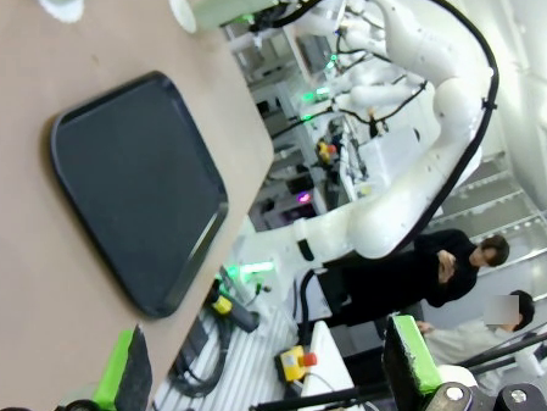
Operator: Estimate the camera's range to the black rounded tray located at (138, 187).
Robot: approx. 21.2 in
Operator: What's the camera's distance to point (336, 403)?
Robot: approx. 29.3 in
Operator: What is the direct line distance between the black rounded tray located at (138, 187) and point (336, 403)?
Robot: approx. 20.3 in
